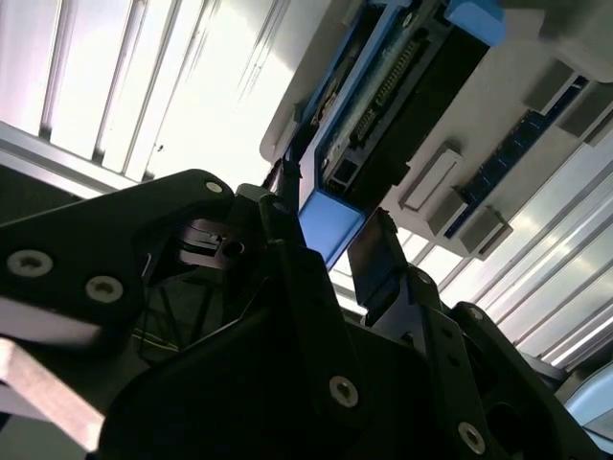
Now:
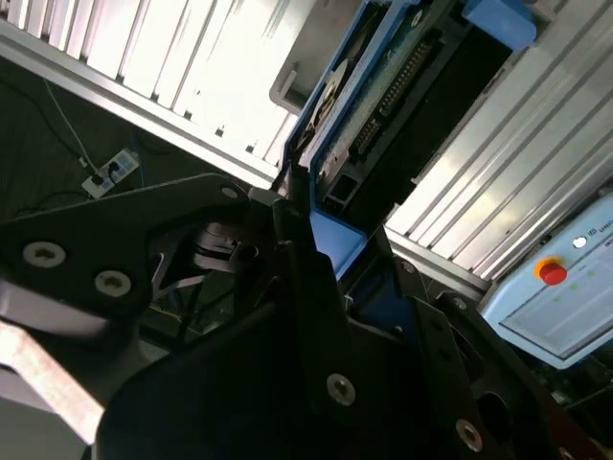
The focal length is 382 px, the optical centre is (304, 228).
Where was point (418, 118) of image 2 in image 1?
moved
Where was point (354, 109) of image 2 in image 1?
moved
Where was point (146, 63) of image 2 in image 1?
[79, 112]
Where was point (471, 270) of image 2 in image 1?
[539, 357]
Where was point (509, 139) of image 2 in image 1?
[607, 197]
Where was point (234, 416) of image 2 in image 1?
on the gripper
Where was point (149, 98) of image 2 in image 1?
[91, 159]
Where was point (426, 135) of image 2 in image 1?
moved
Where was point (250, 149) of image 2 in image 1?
hidden
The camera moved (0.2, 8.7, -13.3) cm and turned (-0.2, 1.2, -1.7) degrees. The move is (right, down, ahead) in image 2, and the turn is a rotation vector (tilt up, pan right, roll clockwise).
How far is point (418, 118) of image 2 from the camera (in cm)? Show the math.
Match in image 1: it moved, so can't triangulate
Depth by eye ≈ 10.7 cm
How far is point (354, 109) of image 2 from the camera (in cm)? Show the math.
Match in image 1: it moved, so can't triangulate
Depth by eye ≈ 13.1 cm
